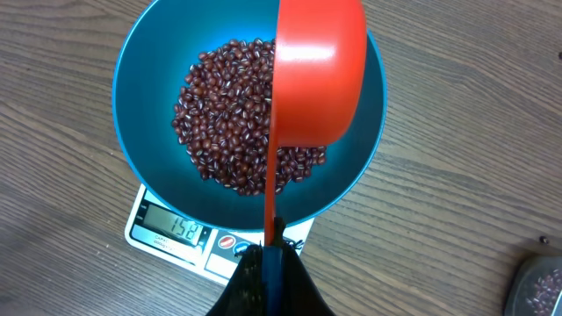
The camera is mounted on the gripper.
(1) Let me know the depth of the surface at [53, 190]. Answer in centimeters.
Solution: 27.0 cm
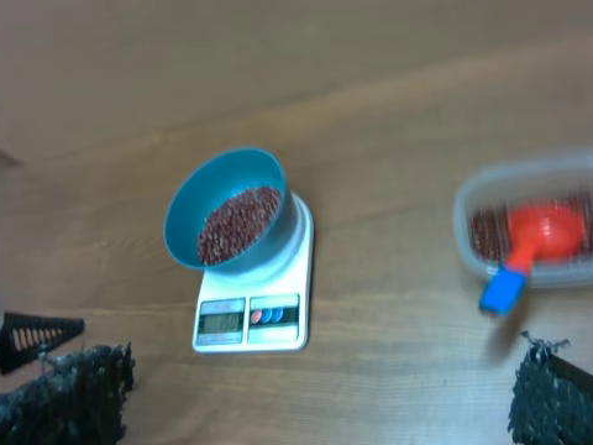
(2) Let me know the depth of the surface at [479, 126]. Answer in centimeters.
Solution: 50.5 cm
